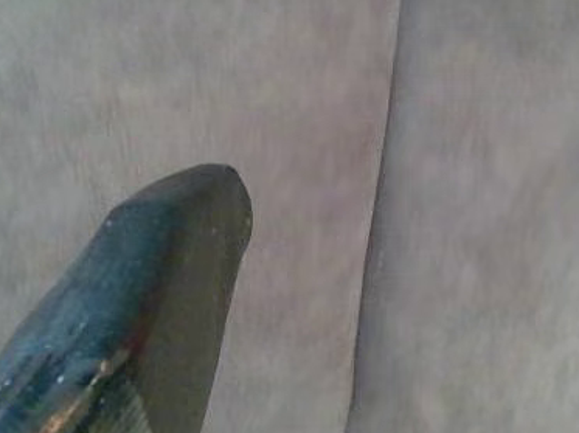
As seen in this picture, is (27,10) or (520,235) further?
(520,235)

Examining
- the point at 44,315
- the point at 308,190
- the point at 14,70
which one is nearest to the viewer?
the point at 44,315

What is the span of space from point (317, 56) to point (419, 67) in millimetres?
48

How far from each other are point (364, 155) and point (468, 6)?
0.280ft

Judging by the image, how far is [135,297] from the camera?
64mm

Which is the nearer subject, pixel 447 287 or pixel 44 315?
pixel 44 315

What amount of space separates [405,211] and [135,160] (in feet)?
0.390

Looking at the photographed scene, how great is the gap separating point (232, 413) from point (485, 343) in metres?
0.123

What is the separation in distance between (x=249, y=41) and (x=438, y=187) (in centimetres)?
10.6

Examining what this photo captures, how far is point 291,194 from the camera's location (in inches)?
10.73

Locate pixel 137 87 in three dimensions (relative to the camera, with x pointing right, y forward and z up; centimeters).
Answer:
(-5.9, 24.5, 5.1)

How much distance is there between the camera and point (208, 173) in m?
0.093

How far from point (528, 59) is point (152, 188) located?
0.792ft

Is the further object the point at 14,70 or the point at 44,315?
the point at 14,70

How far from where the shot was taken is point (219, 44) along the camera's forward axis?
0.253 meters

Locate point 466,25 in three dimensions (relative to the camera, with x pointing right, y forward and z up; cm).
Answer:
(8.2, 27.7, 8.9)

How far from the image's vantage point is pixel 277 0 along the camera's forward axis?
0.856 ft

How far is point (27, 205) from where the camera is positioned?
24.3cm

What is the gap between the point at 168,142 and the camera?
0.822 feet

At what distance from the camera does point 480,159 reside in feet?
0.908

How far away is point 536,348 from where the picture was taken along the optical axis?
11.38 inches

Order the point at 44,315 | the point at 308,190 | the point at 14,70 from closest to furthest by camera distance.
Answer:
1. the point at 44,315
2. the point at 14,70
3. the point at 308,190

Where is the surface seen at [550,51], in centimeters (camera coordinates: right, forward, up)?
(12.1, 27.6, 7.7)
